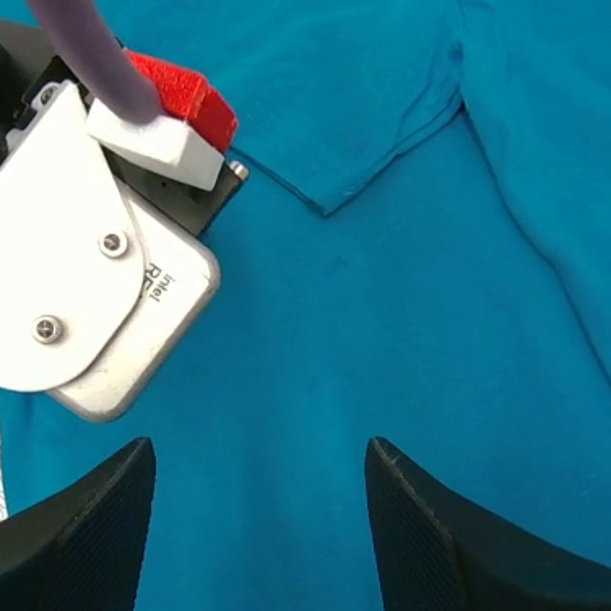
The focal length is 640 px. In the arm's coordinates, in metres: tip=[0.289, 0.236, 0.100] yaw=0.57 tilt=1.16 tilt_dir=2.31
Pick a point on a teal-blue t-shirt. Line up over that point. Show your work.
Teal-blue t-shirt: pixel (499, 246)
Going straight down, the gripper lands at: (349, 481)
Offset right in the image ~ 0.057 m
Offset up in the image ~ 0.078 m
Image right, in the arm's axes = (cos(yaw), sin(yaw)) = (cos(0.57), sin(0.57)) = (0.842, 0.540)
Image up, in the arm's axes = (-sin(yaw), cos(yaw)) = (-0.540, 0.842)
Move = offset right * image right + offset up * image up = 0.057 * (0.842, 0.540) + 0.078 * (-0.540, 0.842) = (0.006, 0.096) m
Goal = tip + move = (0.289, 0.236) + (0.006, 0.096) = (0.295, 0.332) m
Length of the move = sqrt(0.006**2 + 0.096**2) = 0.096 m
Already lined up (within 0.02 m)? 0.096 >= 0.02, so no
